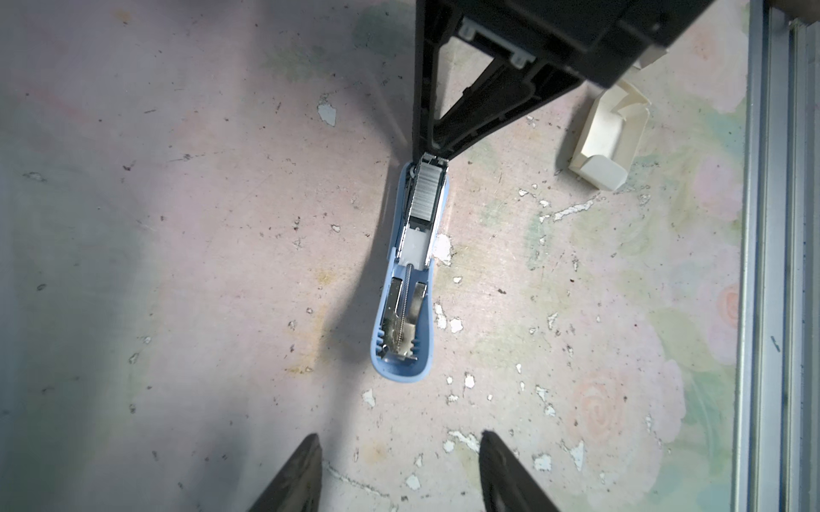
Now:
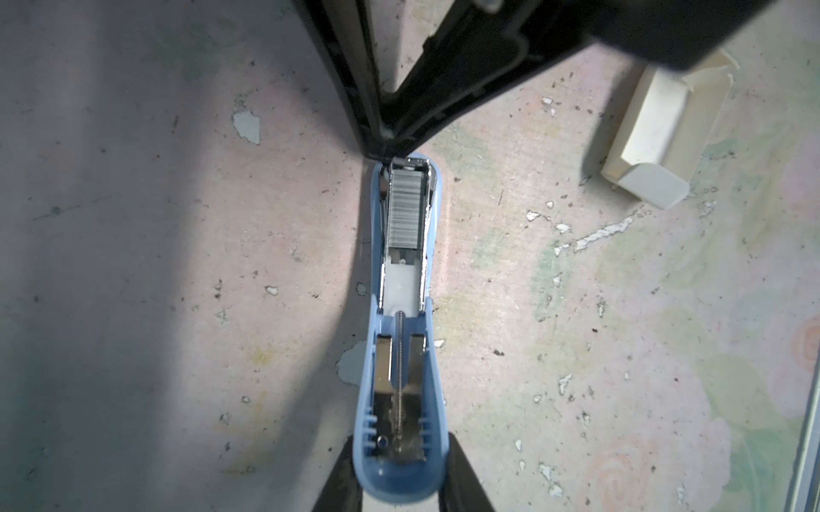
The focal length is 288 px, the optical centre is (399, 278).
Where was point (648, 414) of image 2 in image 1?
[617, 351]
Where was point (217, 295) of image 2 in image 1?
[295, 227]
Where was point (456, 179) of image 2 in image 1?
[469, 163]
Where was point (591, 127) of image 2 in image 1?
[560, 137]
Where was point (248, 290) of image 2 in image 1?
[319, 226]
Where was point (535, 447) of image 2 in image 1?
[531, 371]
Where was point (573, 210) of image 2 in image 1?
[551, 192]
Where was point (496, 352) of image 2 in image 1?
[500, 291]
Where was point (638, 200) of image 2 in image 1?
[596, 188]
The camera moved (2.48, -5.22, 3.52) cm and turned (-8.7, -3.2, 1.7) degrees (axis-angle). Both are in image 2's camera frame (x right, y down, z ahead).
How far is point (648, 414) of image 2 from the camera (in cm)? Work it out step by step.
Match in image 1: (617, 351)
Lens distortion: small, but non-square pixels can throw off triangulation
Estimated depth ≈ 14.5 cm
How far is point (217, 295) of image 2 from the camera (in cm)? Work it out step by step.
Match in image 1: (295, 227)
Lens distortion: small
Corrected for the turn = (295, 227) rotated by (8.7, 3.2, -1.7) degrees = (307, 185)
Shift in y = 185 - 295 = -110 px
Pixels from centre = 185 - 278 = -93 px
Depth = (focal length × move down - pixels from centre × move ahead) / shift = (288 × (-5.22) - (-93) × 3.52) / (-110) = (-1503.36 - (-327.36)) / (-110) = -1176 / (-110) = 10.7 cm
